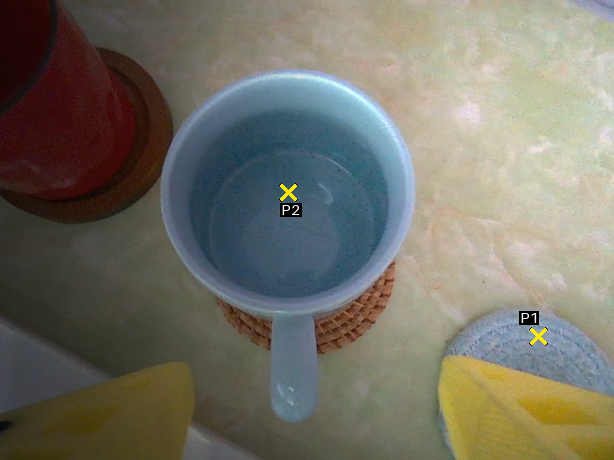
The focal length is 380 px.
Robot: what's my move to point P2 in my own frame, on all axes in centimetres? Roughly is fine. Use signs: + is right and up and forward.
[-1, +0, +14]
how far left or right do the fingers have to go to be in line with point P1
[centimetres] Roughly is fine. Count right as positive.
+13
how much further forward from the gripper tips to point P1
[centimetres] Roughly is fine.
10
